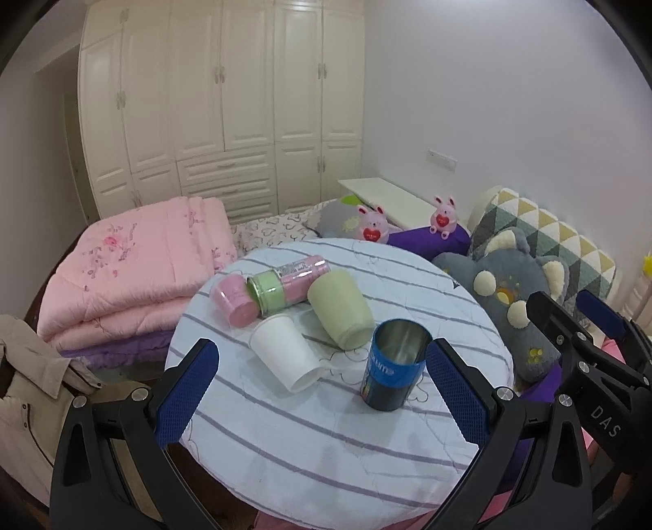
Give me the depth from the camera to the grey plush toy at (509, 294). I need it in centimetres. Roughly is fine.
67 centimetres
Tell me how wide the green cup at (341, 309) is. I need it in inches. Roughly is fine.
3 inches
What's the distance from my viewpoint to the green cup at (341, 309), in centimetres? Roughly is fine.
34 centimetres
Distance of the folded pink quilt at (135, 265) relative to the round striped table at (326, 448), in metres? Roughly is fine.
0.92 metres
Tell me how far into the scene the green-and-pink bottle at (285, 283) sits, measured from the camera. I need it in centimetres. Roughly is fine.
39 centimetres
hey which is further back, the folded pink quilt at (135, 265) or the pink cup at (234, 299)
the folded pink quilt
